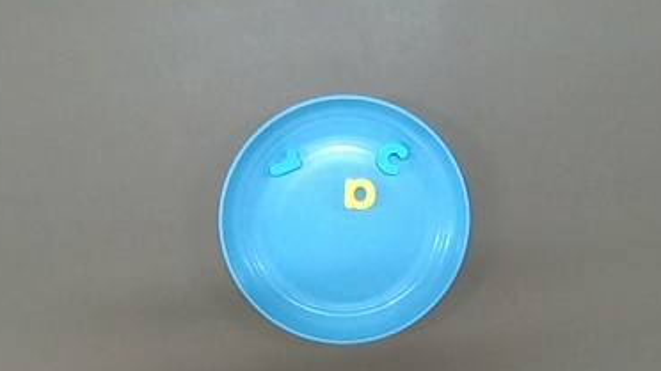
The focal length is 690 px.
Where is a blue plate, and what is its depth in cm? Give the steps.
Position in the image: (343, 206)
Endpoints: (256, 307), (432, 131)
Span in the image = √((432 − 256)² + (307 − 131)²) = 249 px
Actual span ≈ 19.7 cm
Depth = focal length × actual span ÷ span in the image = 690 × 19.7 ÷ 249 = 54.6 cm
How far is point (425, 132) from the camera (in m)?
0.53
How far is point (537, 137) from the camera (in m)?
0.54
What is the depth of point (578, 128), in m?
0.54
